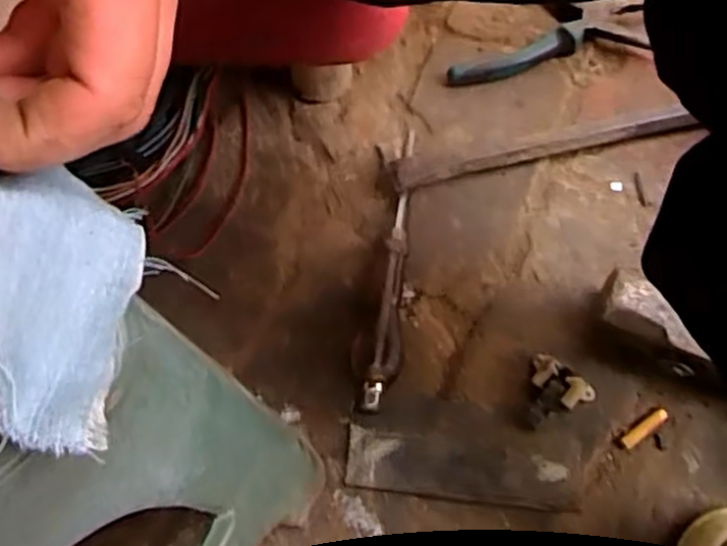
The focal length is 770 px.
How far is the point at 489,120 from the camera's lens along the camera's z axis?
573 millimetres

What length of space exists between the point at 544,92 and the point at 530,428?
0.26 m

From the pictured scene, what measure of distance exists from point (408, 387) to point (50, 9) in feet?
1.10

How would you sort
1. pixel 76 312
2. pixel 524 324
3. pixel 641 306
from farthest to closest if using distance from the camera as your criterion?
pixel 524 324, pixel 641 306, pixel 76 312

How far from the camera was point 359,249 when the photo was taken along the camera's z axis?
538 millimetres

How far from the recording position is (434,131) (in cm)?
56.9

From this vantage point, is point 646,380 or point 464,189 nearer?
point 646,380

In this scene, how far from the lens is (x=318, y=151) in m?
0.57

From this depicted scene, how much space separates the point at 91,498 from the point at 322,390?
0.27 meters

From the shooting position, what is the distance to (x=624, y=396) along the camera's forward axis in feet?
1.57

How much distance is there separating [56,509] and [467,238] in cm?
37.1

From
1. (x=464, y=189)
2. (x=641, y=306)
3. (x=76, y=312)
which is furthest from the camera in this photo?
(x=464, y=189)

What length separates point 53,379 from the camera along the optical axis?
0.595 ft

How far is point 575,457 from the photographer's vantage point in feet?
1.52

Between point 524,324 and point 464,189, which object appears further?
point 464,189

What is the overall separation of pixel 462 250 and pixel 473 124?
10.1 cm

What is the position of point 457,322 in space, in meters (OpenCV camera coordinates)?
(0.062, 0.033, 0.510)

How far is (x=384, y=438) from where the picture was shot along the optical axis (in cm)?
47.0

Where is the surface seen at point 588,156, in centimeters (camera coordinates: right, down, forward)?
(16.2, -8.4, 55.7)

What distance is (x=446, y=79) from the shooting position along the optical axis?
0.59 m

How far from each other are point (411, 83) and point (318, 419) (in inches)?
10.51

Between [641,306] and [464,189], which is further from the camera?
[464,189]

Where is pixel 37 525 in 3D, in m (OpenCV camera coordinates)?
(-0.088, 0.068, 0.208)
